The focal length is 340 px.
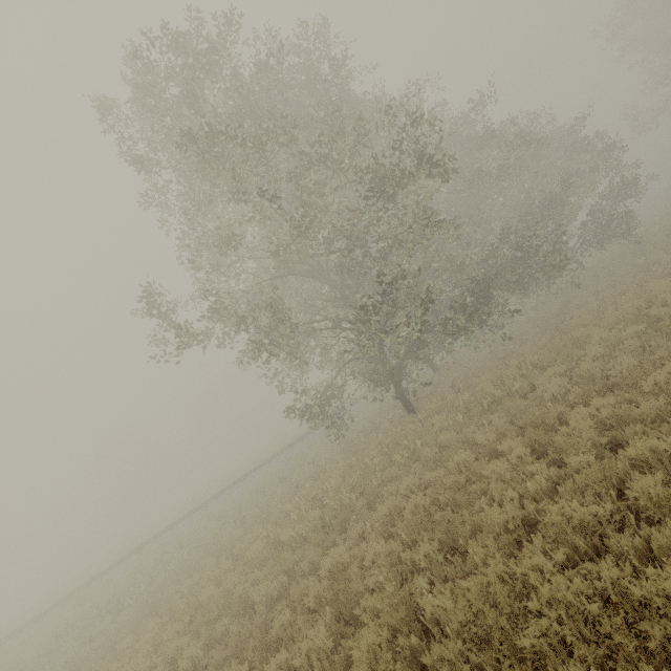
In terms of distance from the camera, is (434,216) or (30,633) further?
(30,633)

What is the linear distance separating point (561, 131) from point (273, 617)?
27.7 meters

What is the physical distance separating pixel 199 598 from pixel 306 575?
3.86 m

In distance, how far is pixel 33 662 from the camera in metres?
14.8

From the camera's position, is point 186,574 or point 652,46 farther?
point 652,46

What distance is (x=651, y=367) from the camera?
6.94 metres

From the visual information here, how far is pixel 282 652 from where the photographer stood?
549 cm

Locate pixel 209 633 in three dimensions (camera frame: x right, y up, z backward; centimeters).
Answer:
(-303, -716, -805)

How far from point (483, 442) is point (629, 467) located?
138 inches

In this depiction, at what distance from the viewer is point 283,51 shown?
34.3ft

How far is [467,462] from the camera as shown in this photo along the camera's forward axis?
26.2 feet

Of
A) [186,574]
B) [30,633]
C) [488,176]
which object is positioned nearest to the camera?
[186,574]

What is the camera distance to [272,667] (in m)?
5.18

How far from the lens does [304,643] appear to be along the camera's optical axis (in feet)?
16.9

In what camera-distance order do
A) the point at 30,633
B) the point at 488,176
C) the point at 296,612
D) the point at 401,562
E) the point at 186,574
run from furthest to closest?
the point at 30,633 → the point at 488,176 → the point at 186,574 → the point at 296,612 → the point at 401,562

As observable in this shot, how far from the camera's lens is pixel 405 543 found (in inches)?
283

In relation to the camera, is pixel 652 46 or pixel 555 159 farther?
pixel 652 46

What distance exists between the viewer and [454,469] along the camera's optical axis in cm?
824
